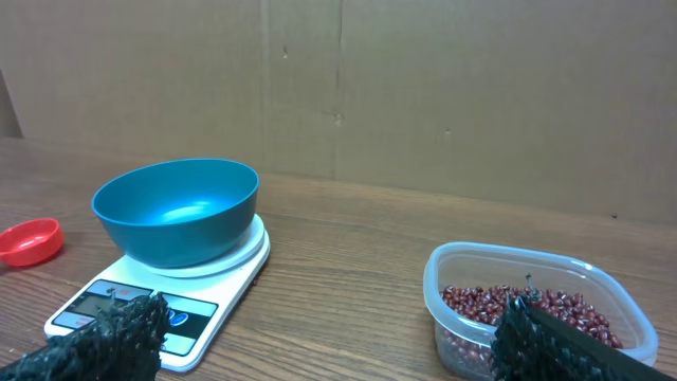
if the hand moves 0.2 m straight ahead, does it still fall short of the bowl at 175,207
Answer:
yep
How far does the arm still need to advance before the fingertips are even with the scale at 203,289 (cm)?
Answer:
19.5 cm
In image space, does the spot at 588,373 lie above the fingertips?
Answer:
nope
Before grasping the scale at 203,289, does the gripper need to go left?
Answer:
yep
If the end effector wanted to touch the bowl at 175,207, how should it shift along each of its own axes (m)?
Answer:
left by 0.207 m; down by 0.132 m; forward by 0.314 m
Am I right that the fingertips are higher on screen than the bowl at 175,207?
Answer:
nope
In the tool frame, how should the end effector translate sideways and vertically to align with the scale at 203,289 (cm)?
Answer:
left by 13.2 cm; down by 16.0 cm
